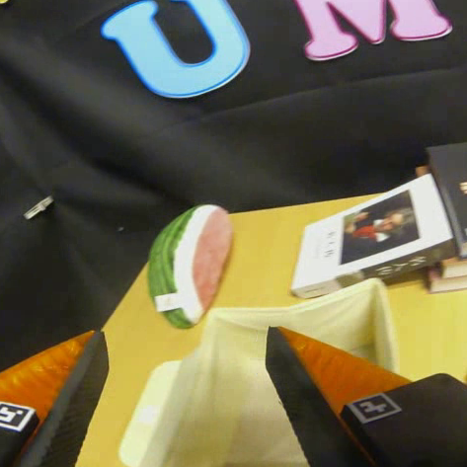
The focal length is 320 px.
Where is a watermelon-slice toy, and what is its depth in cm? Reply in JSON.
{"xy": [191, 262], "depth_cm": 58.7}
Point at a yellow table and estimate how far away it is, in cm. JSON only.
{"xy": [435, 320], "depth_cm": 33.7}
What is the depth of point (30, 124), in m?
0.93
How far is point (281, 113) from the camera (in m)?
0.71
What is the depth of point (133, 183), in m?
0.96
